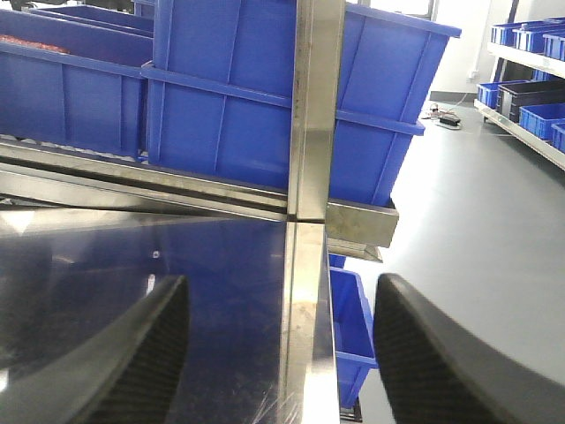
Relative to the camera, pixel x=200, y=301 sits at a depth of 0.51m.
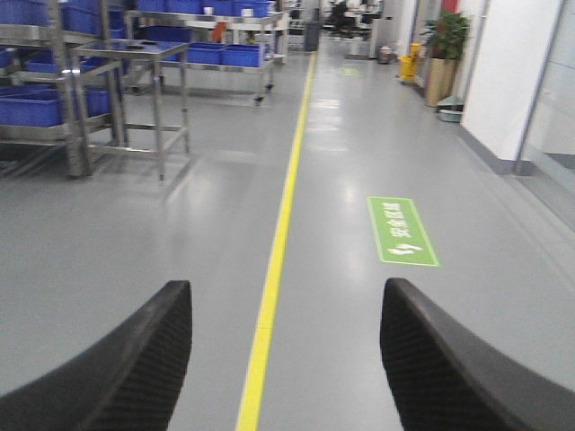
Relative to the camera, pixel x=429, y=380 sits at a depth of 0.08m.
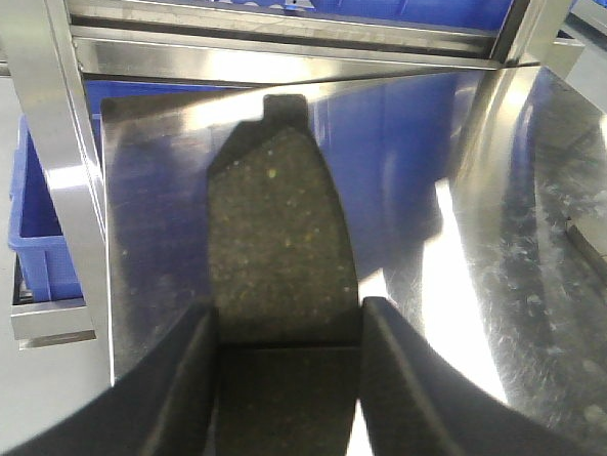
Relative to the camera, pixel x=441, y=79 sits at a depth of 0.68m.
